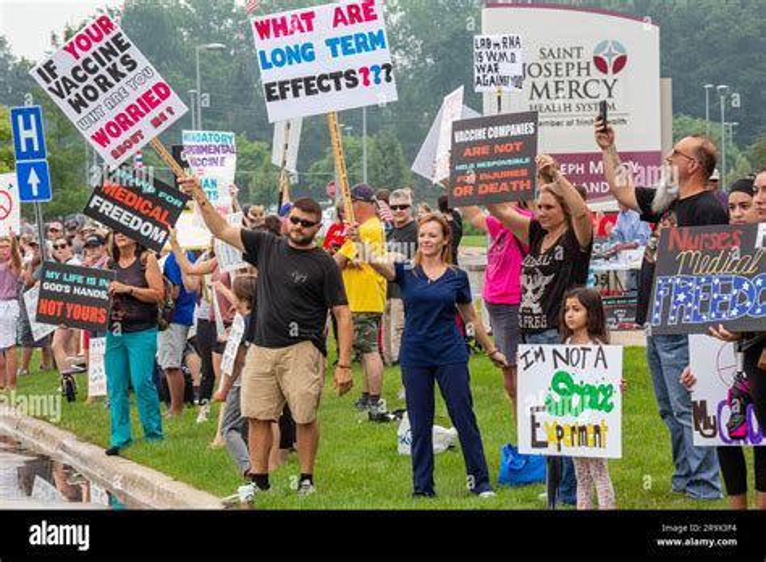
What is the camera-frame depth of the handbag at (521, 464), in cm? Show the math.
Opposite edges: (499, 464), (546, 464)
True size parallel to the image plane ≈ 30.7 cm
Size in pixels = 546 − 499 = 47 px
Focal length ≈ 1640 px
Distance = focal length × true size / size in pixels = 1640 × 30.7 / 47 = 1071.2 cm
